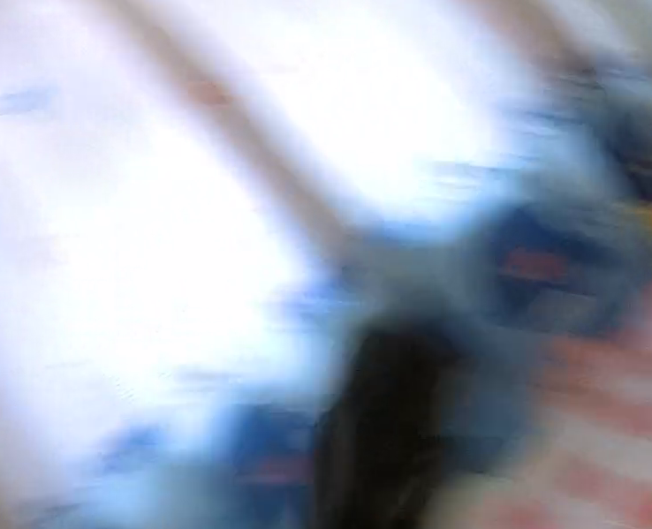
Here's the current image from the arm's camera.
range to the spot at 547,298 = 35 in
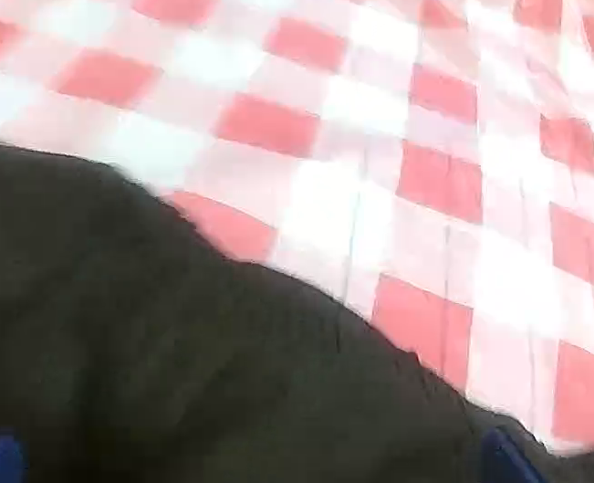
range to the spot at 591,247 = 14 in
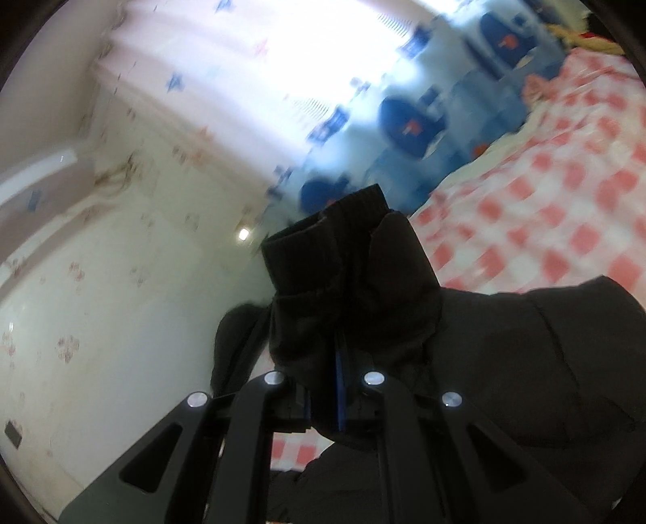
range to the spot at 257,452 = 2 in
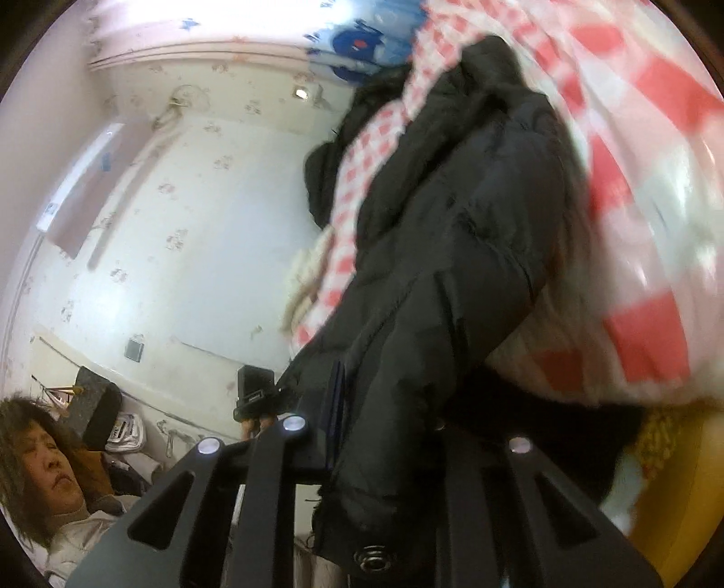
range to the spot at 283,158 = 53 in
